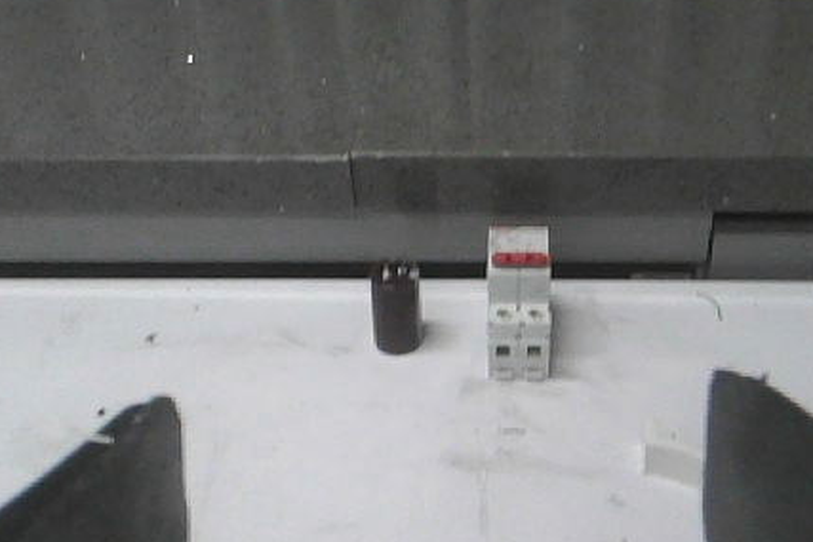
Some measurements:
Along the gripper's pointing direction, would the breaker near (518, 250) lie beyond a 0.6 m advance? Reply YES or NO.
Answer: NO
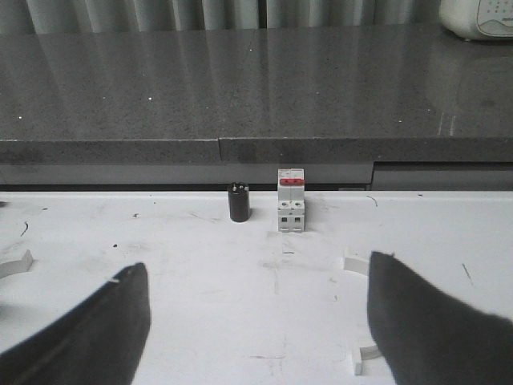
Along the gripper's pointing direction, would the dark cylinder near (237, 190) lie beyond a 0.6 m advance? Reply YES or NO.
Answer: NO
